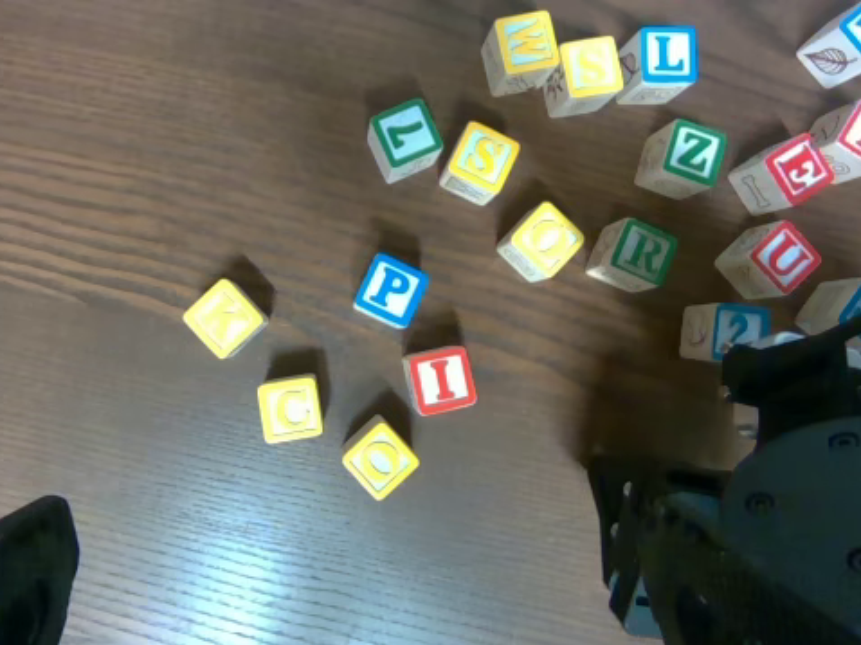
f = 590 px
The yellow block located at column 287, row 397 is approximately 0.03 m in width.
The yellow block located at column 287, row 397 and the blue letter located at column 395, row 281 are 0.08 m apart.
The blue letter located at column 395, row 281 lies at roughly 0.30 m from the camera.
